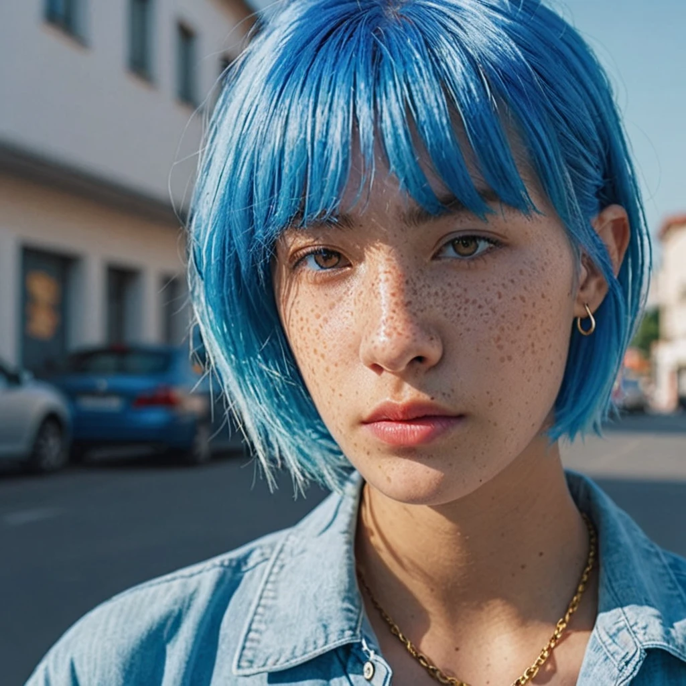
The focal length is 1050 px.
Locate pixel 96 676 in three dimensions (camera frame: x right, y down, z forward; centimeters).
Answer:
(-30, 41, 128)

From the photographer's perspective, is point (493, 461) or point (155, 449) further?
point (155, 449)

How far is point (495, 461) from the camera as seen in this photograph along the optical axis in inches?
48.2

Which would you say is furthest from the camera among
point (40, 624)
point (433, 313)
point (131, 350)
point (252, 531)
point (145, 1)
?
point (145, 1)

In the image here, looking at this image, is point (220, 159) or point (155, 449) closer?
point (220, 159)

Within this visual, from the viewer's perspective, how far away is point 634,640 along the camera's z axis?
51.0 inches

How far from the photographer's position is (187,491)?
9477 mm

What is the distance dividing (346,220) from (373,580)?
1.72 ft

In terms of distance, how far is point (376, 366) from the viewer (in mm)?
1219

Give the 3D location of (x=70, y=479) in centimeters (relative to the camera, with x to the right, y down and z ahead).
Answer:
(-273, 137, 1055)

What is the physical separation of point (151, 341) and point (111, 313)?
46.4 inches

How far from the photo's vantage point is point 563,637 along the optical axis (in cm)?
137

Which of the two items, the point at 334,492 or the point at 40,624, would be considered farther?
the point at 40,624

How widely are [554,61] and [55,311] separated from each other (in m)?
16.6

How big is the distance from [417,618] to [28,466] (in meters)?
10.2

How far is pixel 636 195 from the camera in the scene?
1.45 m

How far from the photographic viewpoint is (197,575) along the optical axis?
1388mm

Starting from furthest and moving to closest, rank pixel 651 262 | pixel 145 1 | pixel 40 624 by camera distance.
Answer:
pixel 145 1, pixel 40 624, pixel 651 262

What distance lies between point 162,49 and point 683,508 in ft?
47.3

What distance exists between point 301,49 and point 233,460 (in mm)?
11736

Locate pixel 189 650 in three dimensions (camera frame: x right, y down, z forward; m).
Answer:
(-0.19, 0.39, 1.32)

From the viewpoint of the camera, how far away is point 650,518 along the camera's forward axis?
7848mm

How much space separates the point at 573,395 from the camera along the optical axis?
1.48 meters
